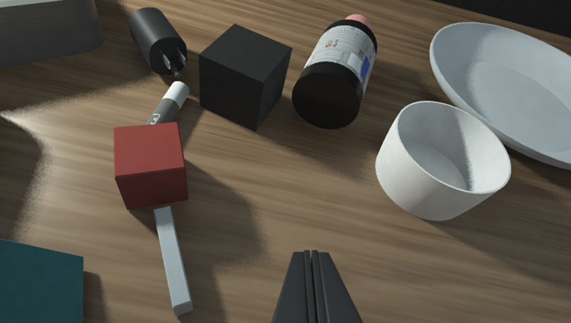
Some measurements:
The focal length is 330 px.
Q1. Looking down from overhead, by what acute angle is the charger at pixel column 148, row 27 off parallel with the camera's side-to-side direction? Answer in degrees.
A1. 56 degrees

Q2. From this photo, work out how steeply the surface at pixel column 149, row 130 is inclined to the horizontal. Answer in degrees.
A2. 0 degrees

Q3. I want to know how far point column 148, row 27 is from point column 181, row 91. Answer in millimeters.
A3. 59 mm

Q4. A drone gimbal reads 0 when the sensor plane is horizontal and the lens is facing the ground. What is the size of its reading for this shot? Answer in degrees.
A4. 39 degrees

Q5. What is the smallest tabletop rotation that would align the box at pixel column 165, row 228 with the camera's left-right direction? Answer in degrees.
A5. 68 degrees

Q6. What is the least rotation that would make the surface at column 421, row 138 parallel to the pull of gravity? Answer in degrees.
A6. 8 degrees

